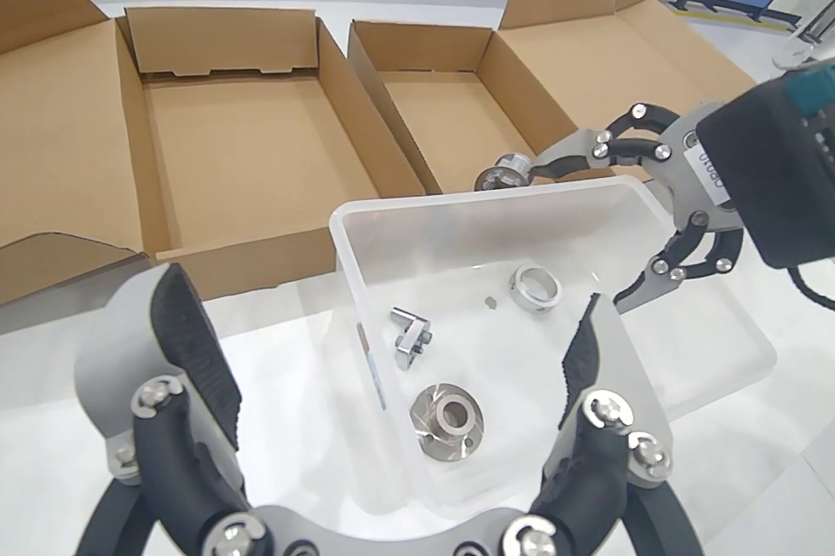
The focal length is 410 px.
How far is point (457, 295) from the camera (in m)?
0.380
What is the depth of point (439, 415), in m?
0.300
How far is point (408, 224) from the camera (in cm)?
32.2
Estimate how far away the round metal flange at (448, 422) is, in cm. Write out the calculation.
True size ≈ 5.6 cm
Endpoints: (435, 385), (461, 459)
Size in pixels = √((461 - 435)² + (459 - 385)²) = 78 px
Depth = focal length · true size / size in pixels = 410 · 5.6 / 78 = 29.4 cm
